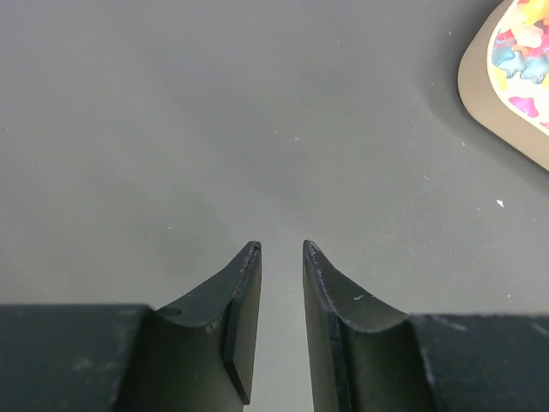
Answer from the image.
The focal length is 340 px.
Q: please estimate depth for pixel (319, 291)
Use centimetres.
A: 9.0 centimetres
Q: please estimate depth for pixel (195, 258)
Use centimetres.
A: 24.4 centimetres
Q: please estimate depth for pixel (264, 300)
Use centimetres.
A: 24.6 centimetres
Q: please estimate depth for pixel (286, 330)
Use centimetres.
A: 24.7 centimetres
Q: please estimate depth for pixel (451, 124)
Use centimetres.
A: 24.4 centimetres
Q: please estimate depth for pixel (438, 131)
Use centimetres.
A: 24.4 centimetres
